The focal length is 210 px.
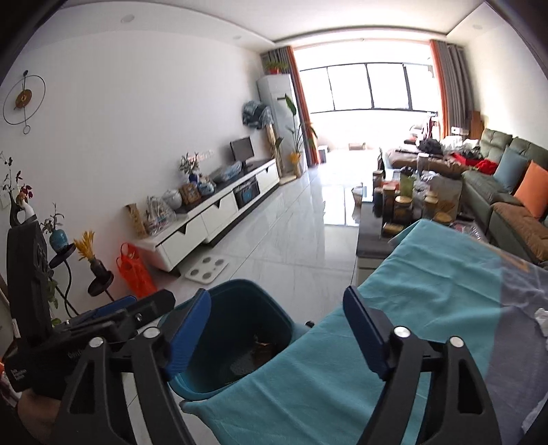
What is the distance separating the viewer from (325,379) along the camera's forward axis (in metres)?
0.157

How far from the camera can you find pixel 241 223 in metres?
2.254

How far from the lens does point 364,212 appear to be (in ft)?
3.650

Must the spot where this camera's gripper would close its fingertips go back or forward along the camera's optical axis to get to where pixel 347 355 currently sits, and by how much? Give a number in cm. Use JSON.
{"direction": "forward", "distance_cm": 4.4}

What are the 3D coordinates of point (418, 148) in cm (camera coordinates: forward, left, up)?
(226.0, -200.1, 125.7)

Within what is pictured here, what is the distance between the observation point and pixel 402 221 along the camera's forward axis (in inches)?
35.47

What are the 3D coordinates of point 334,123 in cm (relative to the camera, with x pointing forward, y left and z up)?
(433.4, -138.2, 271.9)

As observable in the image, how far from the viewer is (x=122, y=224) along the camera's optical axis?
4.481 feet

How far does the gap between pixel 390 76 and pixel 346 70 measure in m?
1.044

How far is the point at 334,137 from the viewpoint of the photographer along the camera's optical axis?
4.506 m

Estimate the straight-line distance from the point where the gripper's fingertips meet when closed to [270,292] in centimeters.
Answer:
120.6

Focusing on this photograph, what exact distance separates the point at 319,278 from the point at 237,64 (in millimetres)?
3260

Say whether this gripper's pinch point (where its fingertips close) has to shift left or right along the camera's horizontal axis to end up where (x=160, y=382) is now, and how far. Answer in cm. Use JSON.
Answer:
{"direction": "left", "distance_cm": 4.1}

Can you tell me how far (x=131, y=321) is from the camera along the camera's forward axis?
0.096 metres

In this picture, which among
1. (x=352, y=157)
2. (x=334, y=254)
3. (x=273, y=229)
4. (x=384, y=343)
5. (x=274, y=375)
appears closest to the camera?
(x=384, y=343)

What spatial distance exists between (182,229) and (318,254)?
3.530 feet

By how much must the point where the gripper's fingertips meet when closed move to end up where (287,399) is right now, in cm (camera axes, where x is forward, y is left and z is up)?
(1.7, -0.9, -10.8)

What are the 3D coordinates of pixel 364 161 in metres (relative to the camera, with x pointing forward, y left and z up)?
(3.549, -1.670, 1.440)

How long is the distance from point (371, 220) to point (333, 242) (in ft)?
2.047

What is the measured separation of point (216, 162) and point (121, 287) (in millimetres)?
1749

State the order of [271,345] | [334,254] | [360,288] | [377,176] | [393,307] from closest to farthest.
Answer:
[393,307]
[360,288]
[271,345]
[377,176]
[334,254]

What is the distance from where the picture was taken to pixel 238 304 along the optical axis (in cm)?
38.5

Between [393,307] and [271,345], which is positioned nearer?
[393,307]

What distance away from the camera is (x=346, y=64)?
11.059ft

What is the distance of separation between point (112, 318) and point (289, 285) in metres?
1.265

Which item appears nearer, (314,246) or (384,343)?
(384,343)

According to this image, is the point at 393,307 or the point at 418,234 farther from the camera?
the point at 418,234
